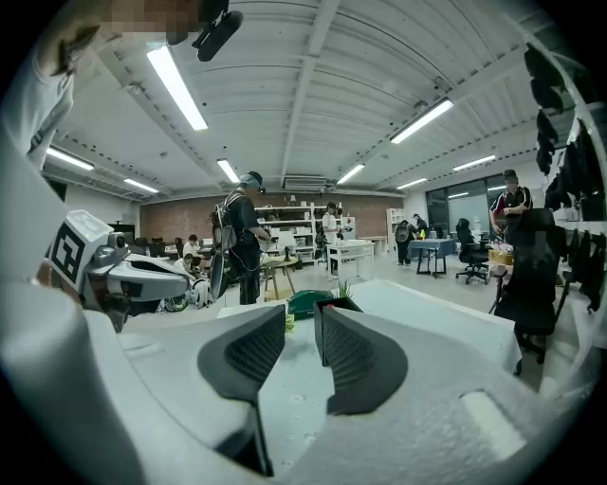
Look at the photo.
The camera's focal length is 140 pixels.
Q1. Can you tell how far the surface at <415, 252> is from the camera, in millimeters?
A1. 2596 millimeters

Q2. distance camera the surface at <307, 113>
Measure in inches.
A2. 69.3 inches

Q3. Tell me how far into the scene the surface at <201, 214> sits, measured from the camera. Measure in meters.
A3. 4.212 meters

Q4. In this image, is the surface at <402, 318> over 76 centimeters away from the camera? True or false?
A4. false

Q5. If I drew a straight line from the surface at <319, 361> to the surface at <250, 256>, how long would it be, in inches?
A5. 46.0 inches

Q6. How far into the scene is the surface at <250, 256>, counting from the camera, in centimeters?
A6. 129.1 centimeters

